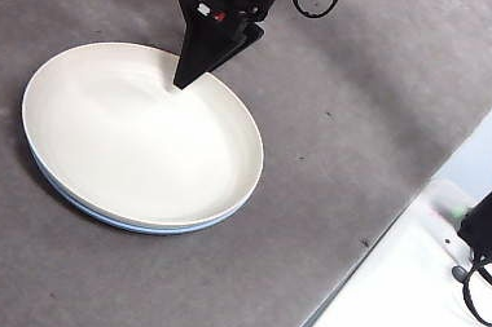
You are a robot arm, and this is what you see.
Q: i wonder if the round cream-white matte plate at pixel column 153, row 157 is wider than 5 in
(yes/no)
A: Yes
